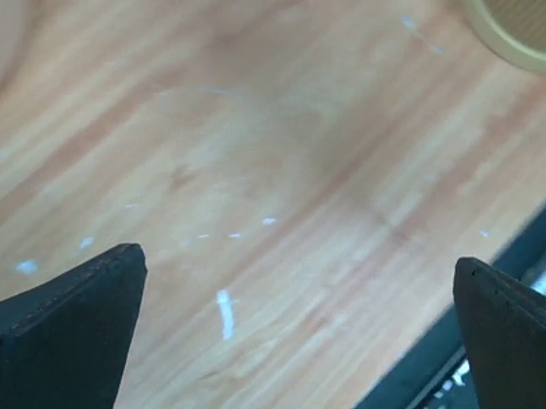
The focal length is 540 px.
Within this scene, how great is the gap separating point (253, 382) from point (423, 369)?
125 millimetres

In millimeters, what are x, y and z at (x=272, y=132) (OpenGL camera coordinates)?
(0, 53, -393)

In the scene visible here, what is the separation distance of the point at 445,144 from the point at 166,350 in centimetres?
25.3

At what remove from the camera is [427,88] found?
41.0 centimetres

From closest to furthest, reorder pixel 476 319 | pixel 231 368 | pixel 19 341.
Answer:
pixel 19 341
pixel 476 319
pixel 231 368

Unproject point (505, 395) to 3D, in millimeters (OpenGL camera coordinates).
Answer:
(48, -40, -109)

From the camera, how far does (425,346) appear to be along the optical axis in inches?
15.33

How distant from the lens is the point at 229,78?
394 millimetres

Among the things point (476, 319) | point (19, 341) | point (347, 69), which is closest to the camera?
point (19, 341)

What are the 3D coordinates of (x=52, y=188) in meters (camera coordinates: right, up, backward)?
(-0.150, 0.011, -0.372)

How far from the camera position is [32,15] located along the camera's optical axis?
385 millimetres

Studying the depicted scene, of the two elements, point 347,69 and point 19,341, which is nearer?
point 19,341

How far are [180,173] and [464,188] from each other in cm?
21.3

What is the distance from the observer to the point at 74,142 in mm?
377

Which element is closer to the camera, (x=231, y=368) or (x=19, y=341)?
(x=19, y=341)

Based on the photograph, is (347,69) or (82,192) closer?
(82,192)

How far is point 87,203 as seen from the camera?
14.70 inches

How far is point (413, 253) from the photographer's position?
1.290ft

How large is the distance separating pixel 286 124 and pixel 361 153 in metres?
0.06

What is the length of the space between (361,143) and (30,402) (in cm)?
33.5

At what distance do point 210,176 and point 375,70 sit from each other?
0.15m

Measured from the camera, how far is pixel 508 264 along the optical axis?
405 millimetres

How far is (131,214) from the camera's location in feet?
1.23
